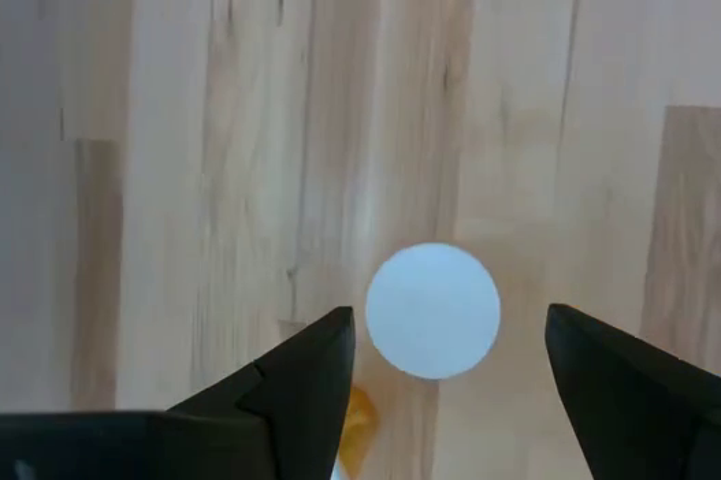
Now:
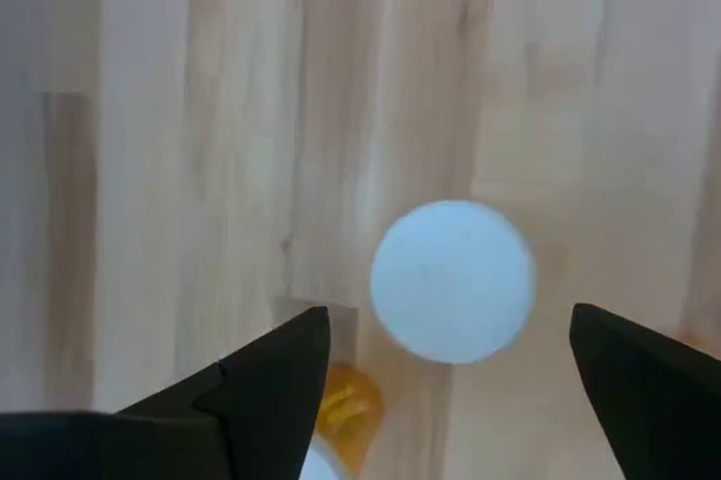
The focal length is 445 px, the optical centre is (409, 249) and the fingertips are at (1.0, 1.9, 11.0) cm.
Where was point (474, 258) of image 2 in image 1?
[451, 291]
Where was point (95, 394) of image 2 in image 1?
[117, 396]
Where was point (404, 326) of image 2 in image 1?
[394, 348]
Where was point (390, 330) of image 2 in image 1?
[382, 351]
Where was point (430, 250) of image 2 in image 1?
[415, 285]
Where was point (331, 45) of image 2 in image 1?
[331, 104]
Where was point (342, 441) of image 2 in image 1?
[343, 448]
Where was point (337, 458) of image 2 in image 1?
[340, 464]
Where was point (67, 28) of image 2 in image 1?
[100, 84]
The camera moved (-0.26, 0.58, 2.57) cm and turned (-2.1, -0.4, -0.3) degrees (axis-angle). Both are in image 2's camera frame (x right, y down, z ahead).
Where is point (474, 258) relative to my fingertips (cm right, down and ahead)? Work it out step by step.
Match in image 1: (451, 291)
Lens distortion: small
Without the rotation = (451, 291) rotated by (2.1, 0.4, 0.3) degrees = (454, 275)
Disparity in x = 454 - 474 = -20 px
Pixels from centre = 454 - 409 = 45 px
Depth = (focal length * move right - pixels from centre * move ahead) / disparity = (445 * (-0.26) - 45 * 2.57) / (-20) = (-115.7 - 115.65) / (-20) = -231.35 / (-20) = 11.6 cm
Right of the camera = (x - centre x) * depth / focal length = (474 - 409) * 11.6 / 445 = 1.7 cm
Down from the camera = (y - centre y) * depth / focal length = (258 - 249) * 11.6 / 445 = 0.2 cm
Offset = (right, down, depth) - fingertips = (1.7, 0.2, 11.6) - (1.0, 1.9, 11.0) = (0.7, -1.7, 0.6) cm
Between the fingers? maybe
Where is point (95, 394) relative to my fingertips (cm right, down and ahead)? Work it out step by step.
Match in image 1: (117, 396)
Lens distortion: small
Without the rotation = (117, 396) rotated by (2.1, 0.4, 0.3) degrees = (124, 376)
Disparity in x = 124 - 95 = 29 px
Pixels from centre = 124 - 409 = -285 px
Depth = (focal length * move right - pixels from centre * move ahead) / disparity = (445 * (-0.26) - (-285) * 2.57) / 29 = (-115.7 - (-732.45)) / 29 = 616.75 / 29 = 21.3 cm
Right of the camera ≈ -15.3 cm
Down from the camera ≈ 7.0 cm
Offset = (right, down, depth) - fingertips = (-15.3, 7.0, 21.3) - (1.0, 1.9, 11.0) = (-16.3, 5.1, 10.3) cm
Between the fingers? no
